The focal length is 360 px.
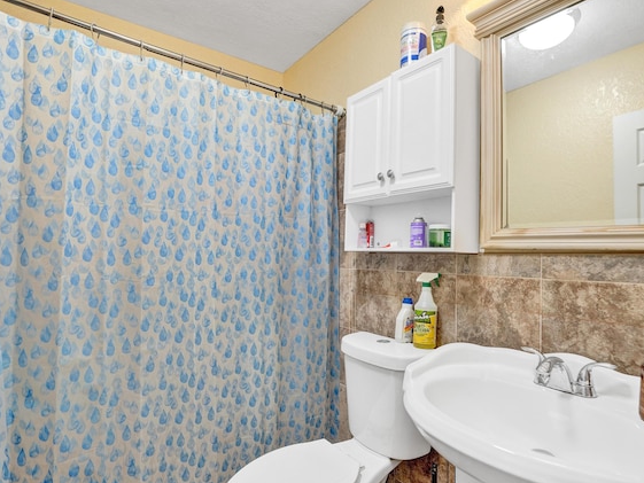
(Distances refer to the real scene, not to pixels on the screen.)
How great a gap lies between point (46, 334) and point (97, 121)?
0.78m

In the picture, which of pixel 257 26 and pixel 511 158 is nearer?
pixel 511 158

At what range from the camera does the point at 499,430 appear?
3.20 ft

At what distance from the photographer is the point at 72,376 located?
1.29m

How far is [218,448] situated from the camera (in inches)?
61.3

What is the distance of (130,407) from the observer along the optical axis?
1.40 m

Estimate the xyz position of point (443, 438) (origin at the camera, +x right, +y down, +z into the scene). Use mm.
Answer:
(251, 405, 715)

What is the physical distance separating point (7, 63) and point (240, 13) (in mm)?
1138

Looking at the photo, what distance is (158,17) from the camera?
2021 mm

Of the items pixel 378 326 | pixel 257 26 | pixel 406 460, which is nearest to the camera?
pixel 406 460

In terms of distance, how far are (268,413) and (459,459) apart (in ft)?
3.86

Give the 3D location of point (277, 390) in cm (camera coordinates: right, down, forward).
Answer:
(-21, 72, 172)

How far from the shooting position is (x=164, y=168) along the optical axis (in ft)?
4.87

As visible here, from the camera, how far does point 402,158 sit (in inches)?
52.6

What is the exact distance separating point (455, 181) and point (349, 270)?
0.83 metres

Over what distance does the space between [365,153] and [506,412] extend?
3.52 feet

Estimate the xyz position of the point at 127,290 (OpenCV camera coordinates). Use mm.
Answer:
(-744, 190, 1409)

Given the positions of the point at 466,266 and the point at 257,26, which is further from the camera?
the point at 257,26

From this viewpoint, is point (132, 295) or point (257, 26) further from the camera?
point (257, 26)

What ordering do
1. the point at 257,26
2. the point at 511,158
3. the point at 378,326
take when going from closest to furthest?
1. the point at 511,158
2. the point at 378,326
3. the point at 257,26

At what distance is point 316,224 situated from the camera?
1876mm

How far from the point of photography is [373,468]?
126 cm

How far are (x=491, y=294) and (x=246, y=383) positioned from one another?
1136 mm
